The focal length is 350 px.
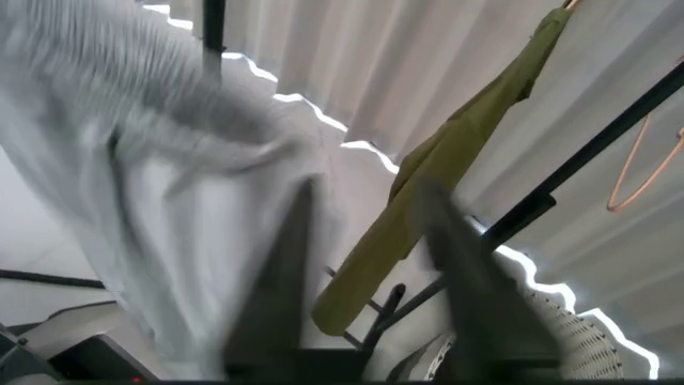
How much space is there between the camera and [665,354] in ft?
4.21

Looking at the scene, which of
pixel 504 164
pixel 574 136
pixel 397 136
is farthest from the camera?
pixel 397 136

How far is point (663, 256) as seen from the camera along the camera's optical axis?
109.3 centimetres

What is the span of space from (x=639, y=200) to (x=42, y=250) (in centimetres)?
175.8

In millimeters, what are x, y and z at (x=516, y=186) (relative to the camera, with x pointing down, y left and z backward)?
(-16, -653, -1264)

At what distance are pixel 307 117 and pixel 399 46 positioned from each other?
55.1cm

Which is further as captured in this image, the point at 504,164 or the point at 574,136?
the point at 504,164

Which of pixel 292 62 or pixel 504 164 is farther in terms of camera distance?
pixel 292 62

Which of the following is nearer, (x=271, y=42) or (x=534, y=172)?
(x=534, y=172)

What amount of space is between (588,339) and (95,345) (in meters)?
1.09

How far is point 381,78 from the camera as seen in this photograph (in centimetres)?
134.1

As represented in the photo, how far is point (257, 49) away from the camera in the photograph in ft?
5.37

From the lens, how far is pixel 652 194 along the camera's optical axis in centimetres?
102.0

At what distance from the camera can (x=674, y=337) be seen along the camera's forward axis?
122.3cm

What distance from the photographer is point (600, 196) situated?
1.11m

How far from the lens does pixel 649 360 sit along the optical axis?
133.0cm

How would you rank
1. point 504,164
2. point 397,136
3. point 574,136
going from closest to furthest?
point 574,136
point 504,164
point 397,136

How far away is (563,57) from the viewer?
0.96m

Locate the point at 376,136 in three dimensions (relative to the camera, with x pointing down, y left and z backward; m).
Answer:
(-0.242, -0.166, -1.534)

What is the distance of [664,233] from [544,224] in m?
0.33

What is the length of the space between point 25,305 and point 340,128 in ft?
4.03

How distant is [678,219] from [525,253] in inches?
19.67

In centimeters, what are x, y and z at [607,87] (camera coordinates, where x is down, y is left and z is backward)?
(-28.5, -73.9, -93.7)
